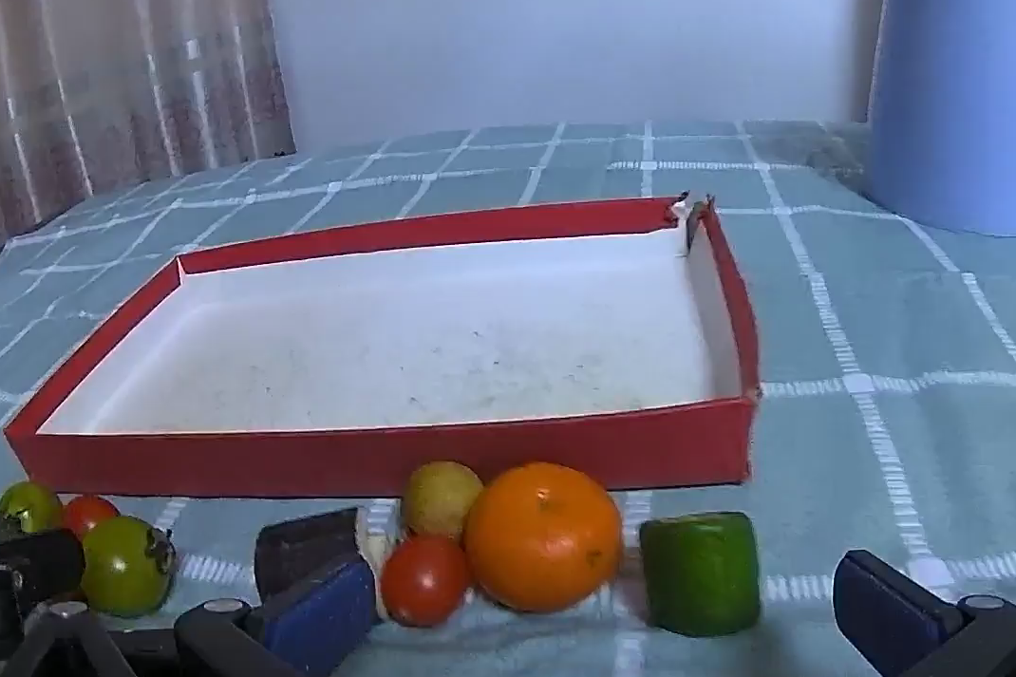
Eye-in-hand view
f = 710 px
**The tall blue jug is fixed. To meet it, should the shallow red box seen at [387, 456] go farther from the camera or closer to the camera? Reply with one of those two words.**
farther

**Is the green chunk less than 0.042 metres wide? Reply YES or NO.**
YES

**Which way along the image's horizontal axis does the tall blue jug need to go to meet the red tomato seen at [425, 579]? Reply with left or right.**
left

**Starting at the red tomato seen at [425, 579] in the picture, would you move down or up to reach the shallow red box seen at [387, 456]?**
up

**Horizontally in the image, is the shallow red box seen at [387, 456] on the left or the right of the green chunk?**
left

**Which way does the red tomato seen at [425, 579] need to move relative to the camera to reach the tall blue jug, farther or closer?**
farther

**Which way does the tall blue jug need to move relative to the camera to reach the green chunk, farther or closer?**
closer

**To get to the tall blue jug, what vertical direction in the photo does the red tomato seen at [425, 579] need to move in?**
up

